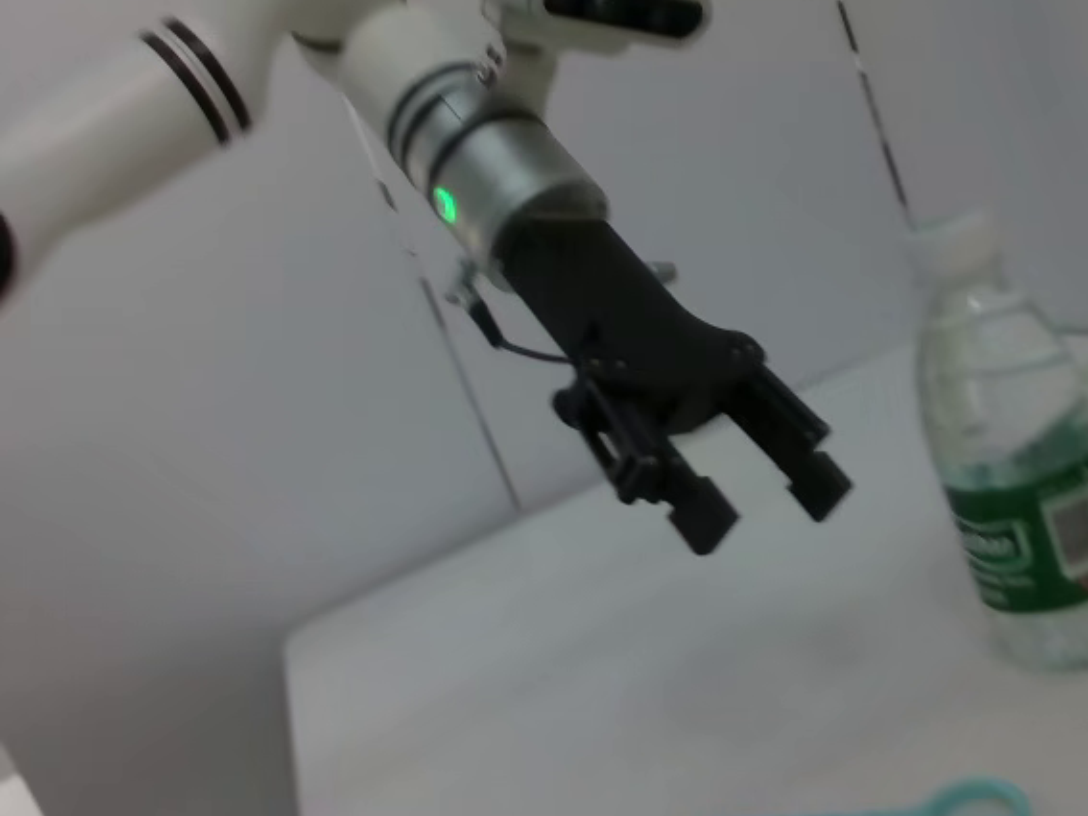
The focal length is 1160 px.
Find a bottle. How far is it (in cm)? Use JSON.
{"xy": [1027, 496], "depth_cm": 42.3}
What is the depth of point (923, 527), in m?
0.63
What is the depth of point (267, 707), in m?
0.93
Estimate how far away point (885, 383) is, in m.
0.95
